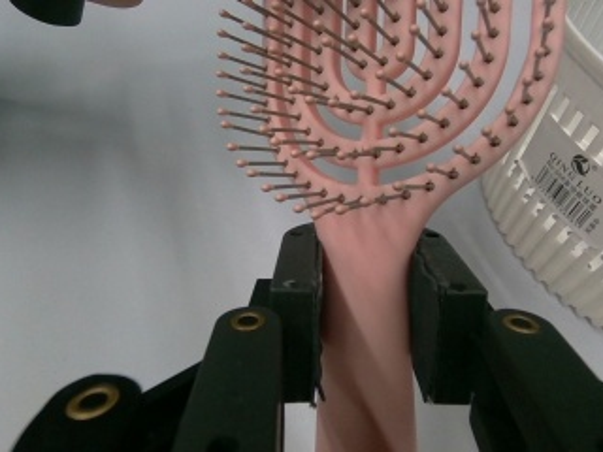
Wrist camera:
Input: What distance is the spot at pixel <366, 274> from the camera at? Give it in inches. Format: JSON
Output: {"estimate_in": 3.4}
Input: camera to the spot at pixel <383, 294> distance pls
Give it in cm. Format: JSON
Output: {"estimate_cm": 8.5}
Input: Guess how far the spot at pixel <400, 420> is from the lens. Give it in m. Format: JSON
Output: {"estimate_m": 0.084}
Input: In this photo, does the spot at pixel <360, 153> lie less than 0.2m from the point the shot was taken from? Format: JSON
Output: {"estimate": true}
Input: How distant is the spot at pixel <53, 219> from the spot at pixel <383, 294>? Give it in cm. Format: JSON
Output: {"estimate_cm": 19.9}
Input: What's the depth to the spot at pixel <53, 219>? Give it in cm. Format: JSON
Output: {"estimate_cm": 21.9}
